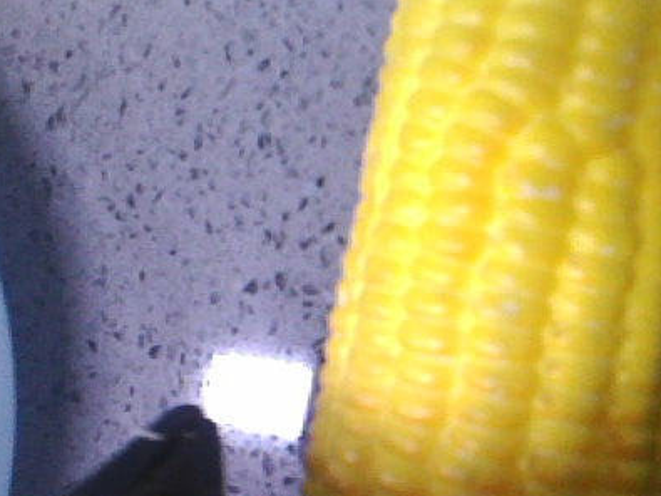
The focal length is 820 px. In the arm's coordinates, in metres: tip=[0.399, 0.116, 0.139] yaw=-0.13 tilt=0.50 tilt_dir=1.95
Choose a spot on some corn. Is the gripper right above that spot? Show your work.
Corn: pixel (494, 446)
Going straight down, the gripper lands at: (464, 460)
Gap right in the image ≈ 0.010 m
Gap up in the image ≈ 0.007 m
Image right, in the arm's axes = (cos(yaw), sin(yaw)) = (cos(-0.13), sin(-0.13)) = (0.992, -0.130)
Image up, in the arm's axes = (-sin(yaw), cos(yaw)) = (0.130, 0.992)
Move = gap right * image right + gap up * image up = 0.010 * (0.992, -0.130) + 0.007 * (0.130, 0.992) = (0.011, 0.006) m
Goal = tip + move = (0.399, 0.116) + (0.011, 0.006) = (0.410, 0.122) m
Distance to move = sqrt(0.011^2 + 0.006^2) = 0.013 m
Lined up (within 0.02 m)? 0.013 < 0.02, so yes
